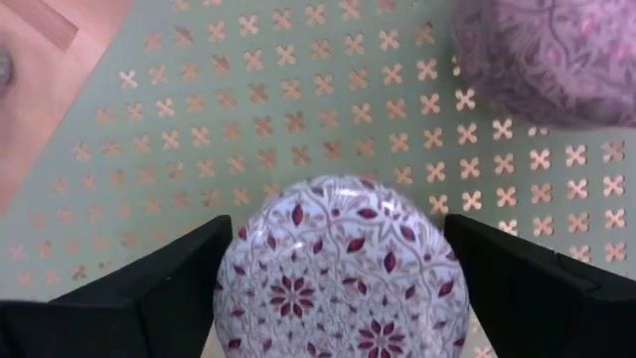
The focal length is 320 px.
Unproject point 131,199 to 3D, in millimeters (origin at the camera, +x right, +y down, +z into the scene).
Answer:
(-67, 8, 116)

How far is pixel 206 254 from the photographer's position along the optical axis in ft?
0.27

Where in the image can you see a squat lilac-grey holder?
[343, 273]

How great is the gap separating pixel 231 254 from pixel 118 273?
23 mm

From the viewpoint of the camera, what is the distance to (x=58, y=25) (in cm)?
25.0

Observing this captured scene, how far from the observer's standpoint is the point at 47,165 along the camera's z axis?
117 mm

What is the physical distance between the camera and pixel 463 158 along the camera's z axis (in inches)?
4.06

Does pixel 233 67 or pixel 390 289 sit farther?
pixel 233 67

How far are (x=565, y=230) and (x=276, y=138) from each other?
0.325ft

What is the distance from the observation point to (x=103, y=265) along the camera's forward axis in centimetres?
12.0

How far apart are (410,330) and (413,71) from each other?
0.07m

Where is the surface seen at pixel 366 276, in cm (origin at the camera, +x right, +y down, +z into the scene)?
(1.1, 2.2, 7.1)

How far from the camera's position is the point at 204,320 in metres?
0.08

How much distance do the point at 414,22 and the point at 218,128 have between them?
7.2 centimetres

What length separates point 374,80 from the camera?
0.338 ft

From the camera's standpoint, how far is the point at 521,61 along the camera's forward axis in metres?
0.06

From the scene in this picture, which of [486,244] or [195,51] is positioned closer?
[486,244]

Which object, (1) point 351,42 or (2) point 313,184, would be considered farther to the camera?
(1) point 351,42
